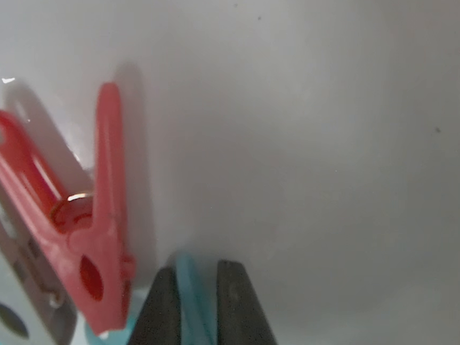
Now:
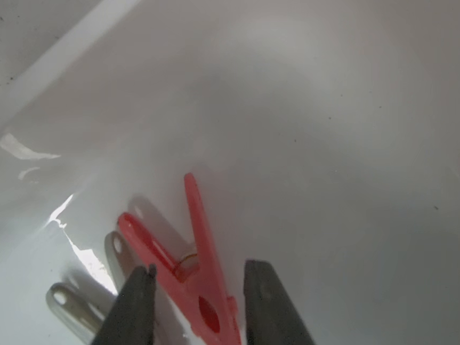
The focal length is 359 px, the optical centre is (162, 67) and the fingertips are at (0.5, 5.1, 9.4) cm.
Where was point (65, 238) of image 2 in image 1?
out of view
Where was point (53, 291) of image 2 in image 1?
out of view
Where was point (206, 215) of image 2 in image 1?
[123, 145]
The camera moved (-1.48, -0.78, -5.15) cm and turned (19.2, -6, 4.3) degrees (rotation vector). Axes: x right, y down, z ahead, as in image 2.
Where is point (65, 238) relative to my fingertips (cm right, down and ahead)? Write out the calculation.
Same point in image 1: out of view, so can't triangulate
Depth by eye ≈ 13.7 cm
Right of the camera ≈ -3.7 cm
Down from the camera ≈ 6.1 cm
Offset = (right, down, depth) - fingertips = (-3.7, 6.1, 13.7) - (0.5, 5.1, 9.4) = (-4.2, 1.0, 4.3) cm
Is that point where the fingertips would close? no
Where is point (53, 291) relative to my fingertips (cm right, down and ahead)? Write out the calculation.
Same point in image 1: out of view, so can't triangulate
Depth by eye ≈ 13.5 cm
Right of the camera ≈ -4.2 cm
Down from the camera ≈ 7.9 cm
Offset = (right, down, depth) - fingertips = (-4.2, 7.9, 13.5) - (0.5, 5.1, 9.4) = (-4.7, 2.8, 4.1) cm
Is that point where the fingertips would close? no
